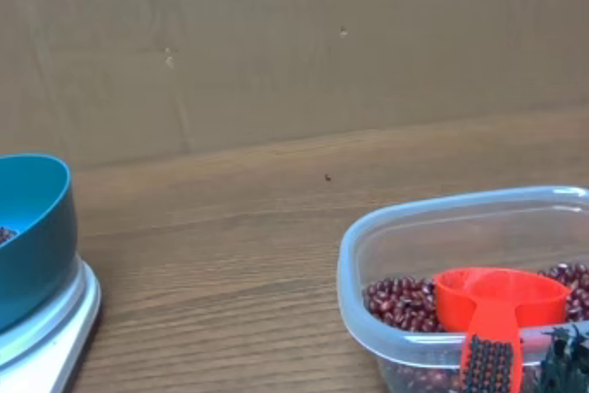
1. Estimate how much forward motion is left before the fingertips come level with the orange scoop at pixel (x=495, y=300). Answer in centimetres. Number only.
13.0
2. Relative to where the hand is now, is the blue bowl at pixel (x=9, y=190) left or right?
left
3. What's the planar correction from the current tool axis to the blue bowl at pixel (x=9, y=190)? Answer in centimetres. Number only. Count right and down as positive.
[-20.9, 13.3]
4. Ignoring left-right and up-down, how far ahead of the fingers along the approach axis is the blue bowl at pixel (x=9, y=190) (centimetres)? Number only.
31.9
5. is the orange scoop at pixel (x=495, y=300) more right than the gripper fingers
Yes.
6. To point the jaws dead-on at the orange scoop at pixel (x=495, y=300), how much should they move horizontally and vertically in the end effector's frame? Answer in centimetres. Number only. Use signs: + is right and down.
[10.0, 8.9]
